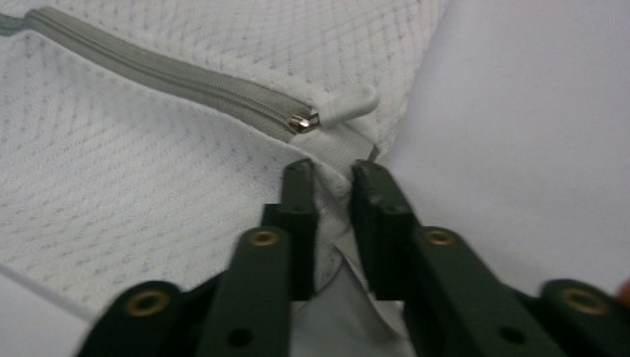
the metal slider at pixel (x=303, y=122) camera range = 10.3 cm
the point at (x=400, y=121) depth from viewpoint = 12.1 cm
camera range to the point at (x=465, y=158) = 11.9 cm
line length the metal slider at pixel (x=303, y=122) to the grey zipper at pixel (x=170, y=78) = 5.7 cm
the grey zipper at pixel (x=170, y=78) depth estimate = 12.0 cm
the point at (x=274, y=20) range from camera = 15.2 cm
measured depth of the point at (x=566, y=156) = 11.8 cm
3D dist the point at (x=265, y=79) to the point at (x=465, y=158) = 7.9 cm
